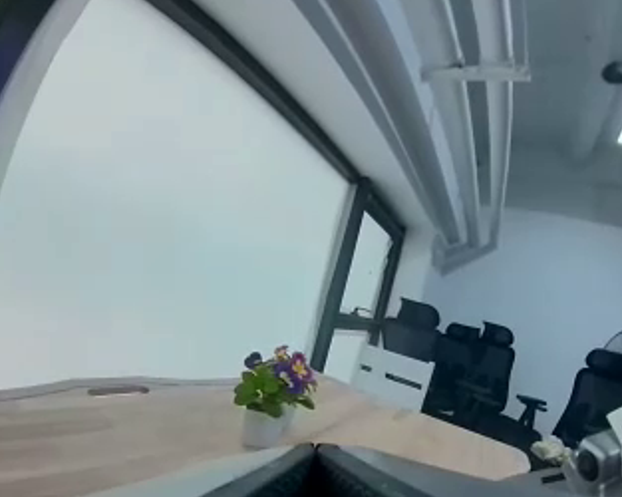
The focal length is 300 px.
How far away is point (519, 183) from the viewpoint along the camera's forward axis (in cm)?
310.3

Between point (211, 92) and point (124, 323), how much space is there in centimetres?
82.9

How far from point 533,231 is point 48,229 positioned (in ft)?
12.515

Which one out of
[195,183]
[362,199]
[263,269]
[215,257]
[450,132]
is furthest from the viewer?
[362,199]

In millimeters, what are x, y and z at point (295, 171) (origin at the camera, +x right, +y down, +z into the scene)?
(-74, -364, 1424)

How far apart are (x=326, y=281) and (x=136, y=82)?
4.375 feet

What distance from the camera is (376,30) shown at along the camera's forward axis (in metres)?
1.055

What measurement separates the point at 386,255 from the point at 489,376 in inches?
52.00

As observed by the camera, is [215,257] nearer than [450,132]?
Yes

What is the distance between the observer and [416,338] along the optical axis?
6.093ft

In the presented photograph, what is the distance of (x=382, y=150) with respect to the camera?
1.466 meters

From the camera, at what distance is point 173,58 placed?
2.818ft

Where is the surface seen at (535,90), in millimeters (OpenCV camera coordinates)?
(2058, -1550, 2337)

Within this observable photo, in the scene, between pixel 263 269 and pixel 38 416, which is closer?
pixel 38 416

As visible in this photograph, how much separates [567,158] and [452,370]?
9.238 ft

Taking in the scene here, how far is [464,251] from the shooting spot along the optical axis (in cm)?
321.8

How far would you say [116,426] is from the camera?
13.70 inches

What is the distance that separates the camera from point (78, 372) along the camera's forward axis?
2.290ft

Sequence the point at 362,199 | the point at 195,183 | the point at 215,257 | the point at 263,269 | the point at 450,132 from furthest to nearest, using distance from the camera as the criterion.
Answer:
1. the point at 362,199
2. the point at 450,132
3. the point at 263,269
4. the point at 215,257
5. the point at 195,183

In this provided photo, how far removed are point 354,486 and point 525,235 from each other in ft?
12.052

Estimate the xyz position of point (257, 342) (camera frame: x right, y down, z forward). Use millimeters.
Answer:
(-254, 440, 1341)

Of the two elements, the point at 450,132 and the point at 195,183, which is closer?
the point at 195,183

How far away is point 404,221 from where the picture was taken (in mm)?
2426
